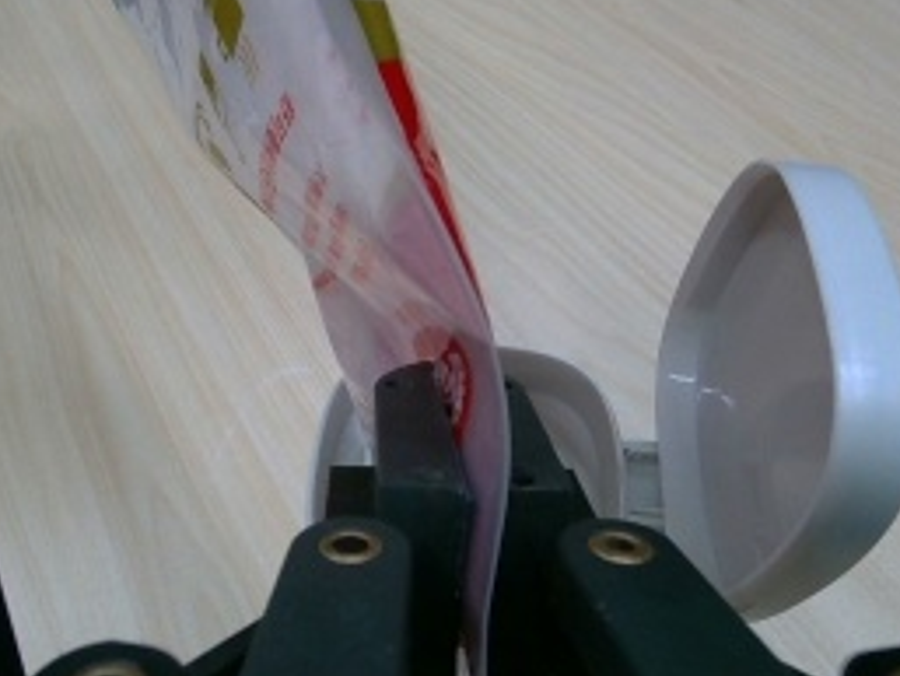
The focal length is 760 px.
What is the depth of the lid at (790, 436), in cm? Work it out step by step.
Physical size ~ 7.2 cm
Edges: (766, 164), (805, 594)
Apparent size = sqrt((805 - 766)**2 + (594 - 164)**2) = 432 px
Depth = focal length * physical size / apparent size = 760 * 7.2 / 432 = 12.7 cm
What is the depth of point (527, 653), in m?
0.081
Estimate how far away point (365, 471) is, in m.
0.098
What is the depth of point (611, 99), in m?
0.409
